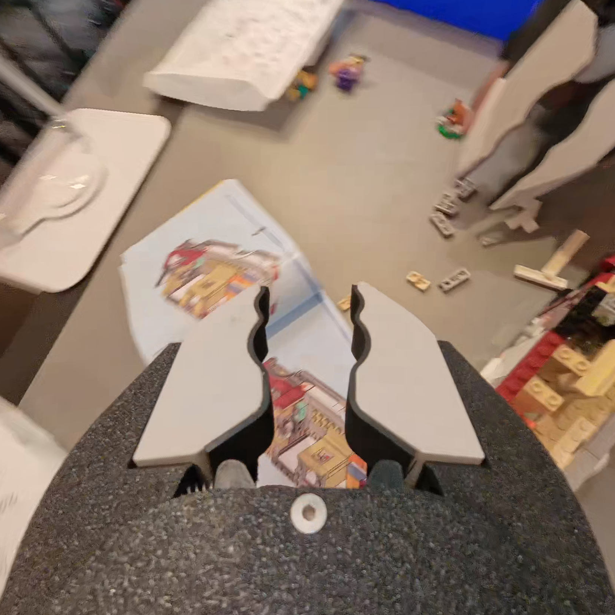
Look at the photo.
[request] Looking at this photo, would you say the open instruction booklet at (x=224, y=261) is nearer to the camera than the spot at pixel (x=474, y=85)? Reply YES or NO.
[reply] YES.
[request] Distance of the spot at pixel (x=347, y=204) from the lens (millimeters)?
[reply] 269 mm.
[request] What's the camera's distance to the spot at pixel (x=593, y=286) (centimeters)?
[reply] 14.9 cm.
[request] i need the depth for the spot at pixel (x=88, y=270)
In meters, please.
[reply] 0.296 m.
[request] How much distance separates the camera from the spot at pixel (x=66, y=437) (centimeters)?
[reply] 24.3 cm.
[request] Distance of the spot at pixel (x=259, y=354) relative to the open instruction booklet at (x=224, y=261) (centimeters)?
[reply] 14.1 cm.
